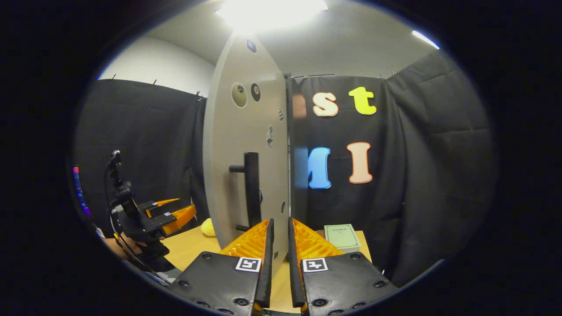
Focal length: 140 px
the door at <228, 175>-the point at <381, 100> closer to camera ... The door at <228, 175>.
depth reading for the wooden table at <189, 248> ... 0.370 meters.
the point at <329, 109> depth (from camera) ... 0.838 meters.
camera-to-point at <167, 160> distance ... 0.741 meters.
